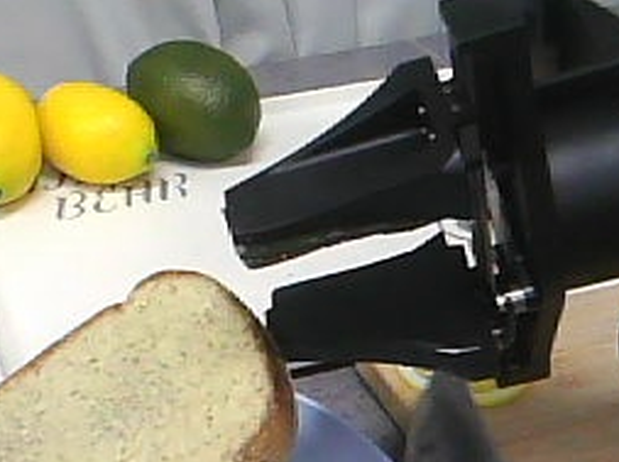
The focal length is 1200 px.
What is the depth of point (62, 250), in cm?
64.8
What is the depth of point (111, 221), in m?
0.671
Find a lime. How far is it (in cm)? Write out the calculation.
Pixel: (194, 89)
Edge pixels: (165, 41), (229, 154)
Size in pixels = √((229 - 165)² + (154 - 41)²) = 130 px
True size ≈ 7.7 cm
Distance from the camera = focal length · true size / size in pixels = 1200 · 7.7 / 130 = 71.1 cm
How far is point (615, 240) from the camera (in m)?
0.347
